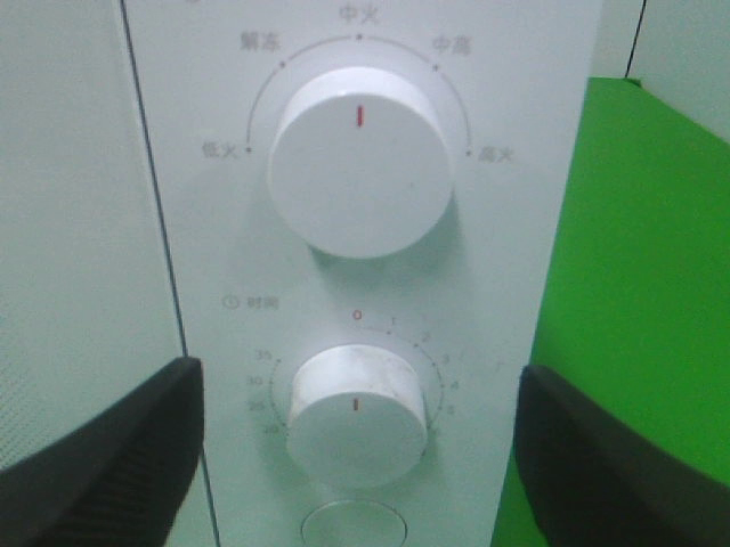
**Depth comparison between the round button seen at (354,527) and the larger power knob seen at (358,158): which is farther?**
the round button

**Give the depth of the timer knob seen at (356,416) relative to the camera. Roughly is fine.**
142 millimeters

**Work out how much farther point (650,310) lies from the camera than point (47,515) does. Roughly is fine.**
308 millimeters

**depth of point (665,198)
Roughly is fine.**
516 millimeters

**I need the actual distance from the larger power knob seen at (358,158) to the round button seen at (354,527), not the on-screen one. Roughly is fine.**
137 millimeters

